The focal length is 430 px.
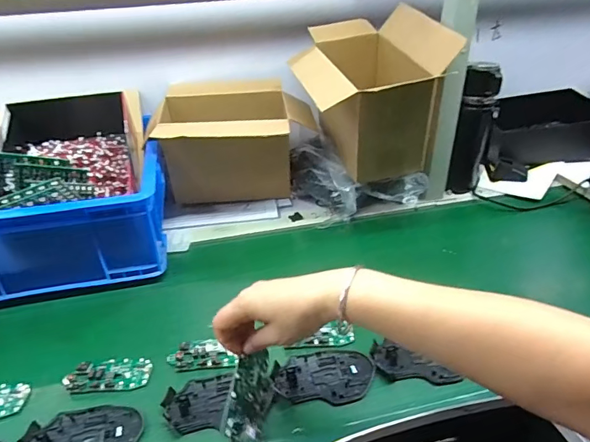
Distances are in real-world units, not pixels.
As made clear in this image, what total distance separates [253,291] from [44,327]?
37.7 centimetres

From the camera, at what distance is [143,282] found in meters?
0.657

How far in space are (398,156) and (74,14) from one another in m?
0.857

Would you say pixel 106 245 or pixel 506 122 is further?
pixel 506 122

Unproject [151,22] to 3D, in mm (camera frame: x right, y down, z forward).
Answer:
(-368, -504, 1114)

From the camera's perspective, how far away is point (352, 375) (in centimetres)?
47.7

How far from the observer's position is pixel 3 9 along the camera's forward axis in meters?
1.480

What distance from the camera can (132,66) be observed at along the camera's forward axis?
1.148m

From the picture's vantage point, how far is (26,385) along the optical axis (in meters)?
0.483

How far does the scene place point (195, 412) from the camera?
1.469 feet

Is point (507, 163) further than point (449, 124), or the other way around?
point (507, 163)

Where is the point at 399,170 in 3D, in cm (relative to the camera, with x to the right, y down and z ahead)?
(18.5, -8.7, 75.8)

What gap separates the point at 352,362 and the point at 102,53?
3.344ft

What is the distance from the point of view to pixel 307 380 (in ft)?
1.561

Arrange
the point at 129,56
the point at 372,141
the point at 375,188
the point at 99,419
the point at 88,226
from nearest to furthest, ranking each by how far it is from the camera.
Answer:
the point at 99,419
the point at 88,226
the point at 372,141
the point at 375,188
the point at 129,56

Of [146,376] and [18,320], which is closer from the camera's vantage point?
[146,376]

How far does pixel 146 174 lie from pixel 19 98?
2.196 ft

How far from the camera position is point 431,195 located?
31.94 inches

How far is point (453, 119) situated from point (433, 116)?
61 mm

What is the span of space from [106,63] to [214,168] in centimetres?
54.8

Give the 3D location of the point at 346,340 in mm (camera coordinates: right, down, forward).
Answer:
(64, 149, 525)

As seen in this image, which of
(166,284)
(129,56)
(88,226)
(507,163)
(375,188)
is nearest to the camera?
(88,226)

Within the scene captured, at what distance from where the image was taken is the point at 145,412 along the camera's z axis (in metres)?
0.451
